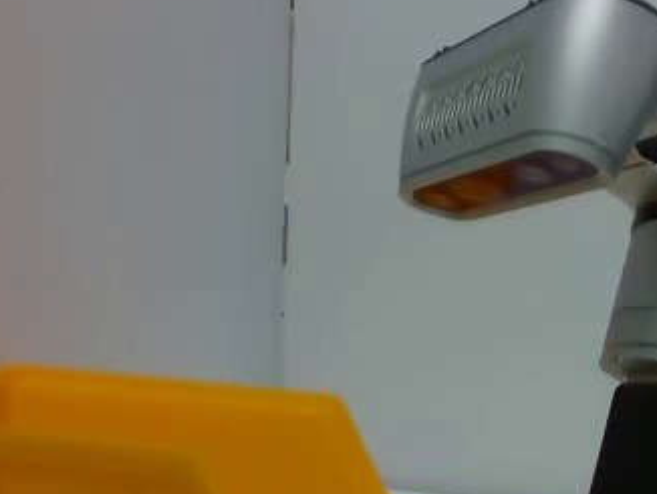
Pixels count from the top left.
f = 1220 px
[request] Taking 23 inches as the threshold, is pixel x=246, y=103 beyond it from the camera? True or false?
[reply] True
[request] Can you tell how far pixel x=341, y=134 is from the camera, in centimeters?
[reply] 89.7 centimeters
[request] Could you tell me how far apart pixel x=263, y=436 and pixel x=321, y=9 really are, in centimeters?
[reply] 41.8 centimeters
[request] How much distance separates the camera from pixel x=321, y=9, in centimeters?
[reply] 89.8 centimeters
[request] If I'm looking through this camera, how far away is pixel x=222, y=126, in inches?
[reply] 32.6 inches
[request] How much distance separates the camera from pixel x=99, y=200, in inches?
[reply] 27.7 inches
